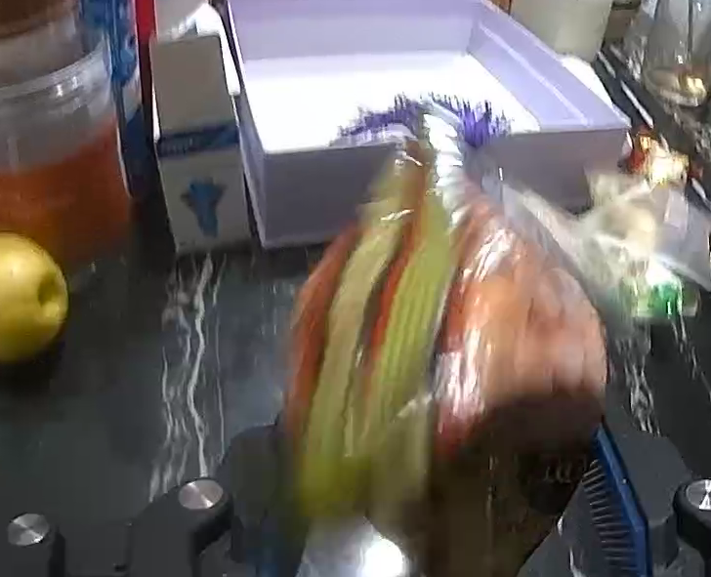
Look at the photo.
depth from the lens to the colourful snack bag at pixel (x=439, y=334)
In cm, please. 7.8
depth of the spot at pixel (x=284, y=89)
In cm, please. 42.9
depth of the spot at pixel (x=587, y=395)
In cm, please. 8.2
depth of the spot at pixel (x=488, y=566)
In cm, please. 9.7
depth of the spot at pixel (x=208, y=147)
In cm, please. 26.8
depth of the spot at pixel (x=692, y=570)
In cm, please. 6.4
